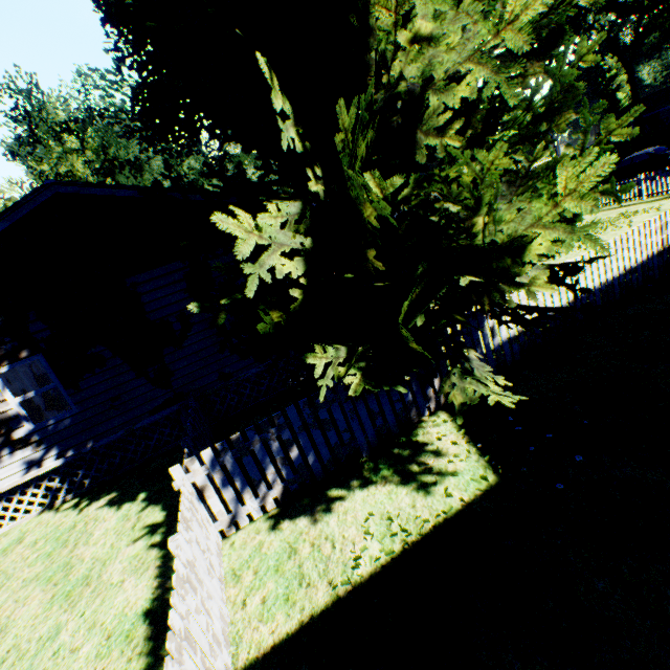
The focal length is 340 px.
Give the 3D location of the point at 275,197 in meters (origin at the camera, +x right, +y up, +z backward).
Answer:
(-0.79, 1.83, -4.45)

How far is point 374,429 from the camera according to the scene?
595 cm

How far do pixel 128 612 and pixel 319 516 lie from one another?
2.84m

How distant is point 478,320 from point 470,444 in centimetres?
240

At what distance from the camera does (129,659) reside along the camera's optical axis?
12.9 ft

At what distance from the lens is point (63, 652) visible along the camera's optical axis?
14.2ft

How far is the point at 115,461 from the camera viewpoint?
8.67 metres

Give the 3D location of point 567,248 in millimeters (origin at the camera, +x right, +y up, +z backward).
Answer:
(2438, 904, -3506)

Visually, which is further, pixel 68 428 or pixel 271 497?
pixel 68 428

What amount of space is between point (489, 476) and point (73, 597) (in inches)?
257

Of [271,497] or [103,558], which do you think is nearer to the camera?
[271,497]

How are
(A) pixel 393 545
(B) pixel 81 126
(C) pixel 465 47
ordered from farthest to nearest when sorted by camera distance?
(B) pixel 81 126
(A) pixel 393 545
(C) pixel 465 47

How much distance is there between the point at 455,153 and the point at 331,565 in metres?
4.84

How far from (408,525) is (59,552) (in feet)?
22.4

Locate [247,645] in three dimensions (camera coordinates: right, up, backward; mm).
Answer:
(-944, -3352, -3617)

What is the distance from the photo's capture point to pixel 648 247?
26.6 ft

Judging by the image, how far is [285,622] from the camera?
371 centimetres

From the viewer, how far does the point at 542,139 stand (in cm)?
504

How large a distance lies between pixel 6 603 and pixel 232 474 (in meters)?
4.63

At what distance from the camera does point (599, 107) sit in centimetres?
457

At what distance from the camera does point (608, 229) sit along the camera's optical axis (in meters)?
14.3

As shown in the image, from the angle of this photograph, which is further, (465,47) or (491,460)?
(491,460)

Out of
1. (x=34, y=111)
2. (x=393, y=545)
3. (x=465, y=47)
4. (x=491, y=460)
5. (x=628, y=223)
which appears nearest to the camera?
(x=465, y=47)
